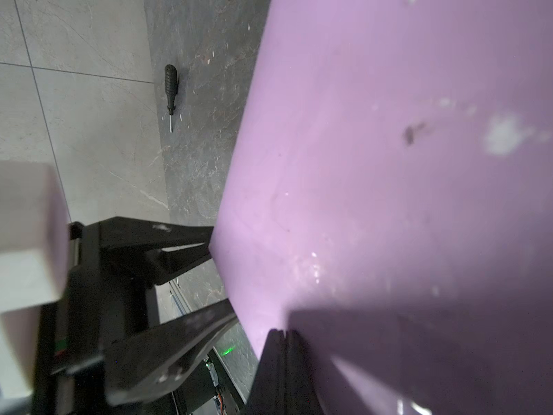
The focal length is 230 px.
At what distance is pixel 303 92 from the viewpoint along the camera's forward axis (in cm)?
6.2

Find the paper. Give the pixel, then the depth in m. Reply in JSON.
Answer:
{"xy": [396, 180], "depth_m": 0.050}

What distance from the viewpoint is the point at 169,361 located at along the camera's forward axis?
0.360 feet

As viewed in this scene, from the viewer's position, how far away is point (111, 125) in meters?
0.52

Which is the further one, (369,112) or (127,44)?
(127,44)

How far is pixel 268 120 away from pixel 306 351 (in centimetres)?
7.6

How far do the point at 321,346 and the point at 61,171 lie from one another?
621 millimetres

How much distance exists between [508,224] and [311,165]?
0.04m

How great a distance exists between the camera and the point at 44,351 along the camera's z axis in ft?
0.34

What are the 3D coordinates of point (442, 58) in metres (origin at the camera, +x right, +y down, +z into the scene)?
(0.031, -0.026, 0.042)

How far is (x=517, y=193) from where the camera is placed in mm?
39

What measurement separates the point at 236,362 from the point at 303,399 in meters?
0.35

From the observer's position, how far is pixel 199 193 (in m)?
0.36

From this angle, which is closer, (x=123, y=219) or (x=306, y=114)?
(x=306, y=114)

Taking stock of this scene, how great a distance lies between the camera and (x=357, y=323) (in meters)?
0.07

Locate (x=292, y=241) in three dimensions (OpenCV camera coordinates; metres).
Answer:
(0.006, 0.011, 0.079)

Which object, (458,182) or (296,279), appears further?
(296,279)

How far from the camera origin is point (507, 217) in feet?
0.13
